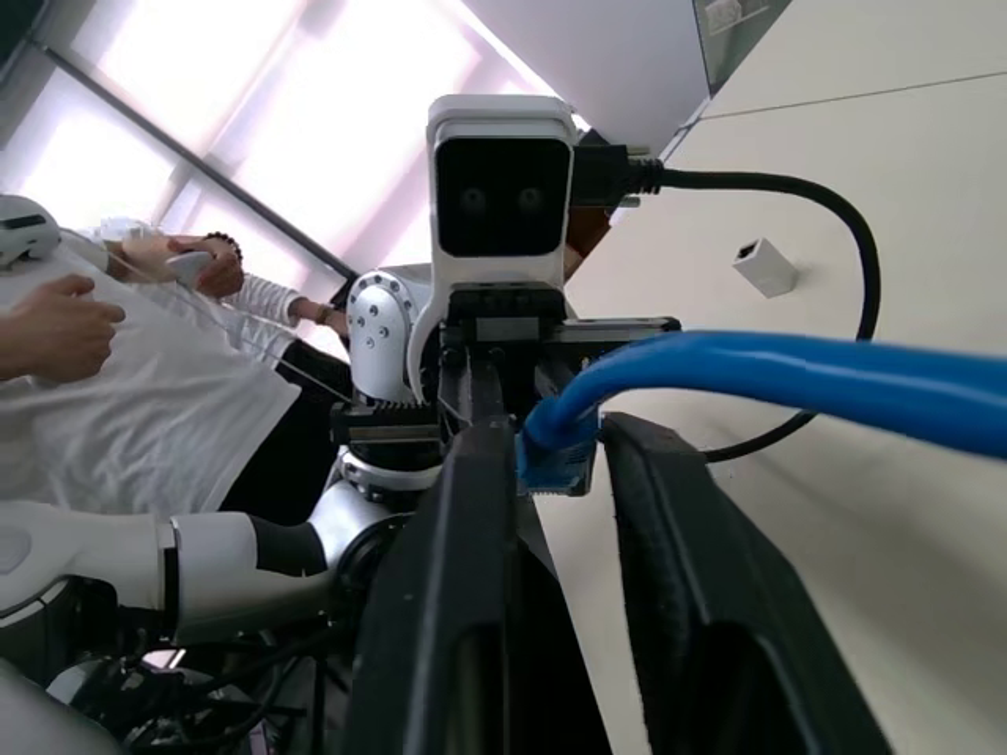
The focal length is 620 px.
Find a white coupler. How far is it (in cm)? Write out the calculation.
Position in the image: (767, 266)
Endpoints: (752, 283), (781, 253)
Size in the image = √((781 - 752)² + (283 - 253)²) = 42 px
Physical size ≈ 2.4 cm
Distance = focal length · physical size / size in the image = 620 · 2.4 / 42 = 35.4 cm
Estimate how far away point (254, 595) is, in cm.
32.5
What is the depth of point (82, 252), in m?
0.97
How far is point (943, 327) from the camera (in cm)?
26.6
